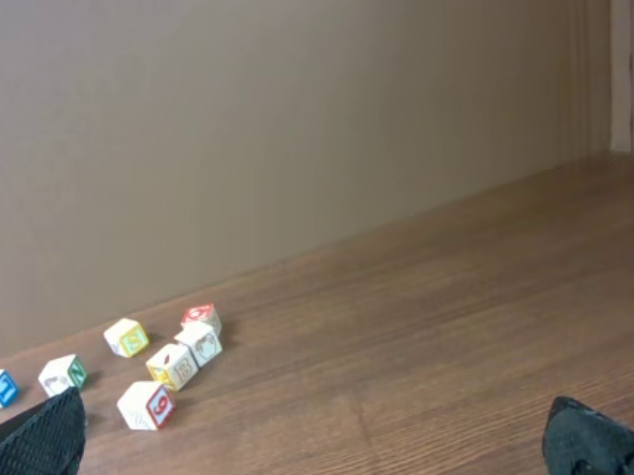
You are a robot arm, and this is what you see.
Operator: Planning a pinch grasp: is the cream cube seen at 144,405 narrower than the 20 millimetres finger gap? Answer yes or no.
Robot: no
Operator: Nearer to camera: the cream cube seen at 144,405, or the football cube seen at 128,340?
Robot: cream cube
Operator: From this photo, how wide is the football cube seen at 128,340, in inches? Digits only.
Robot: 1.5
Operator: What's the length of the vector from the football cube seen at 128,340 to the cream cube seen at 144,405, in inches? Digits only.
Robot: 5.8
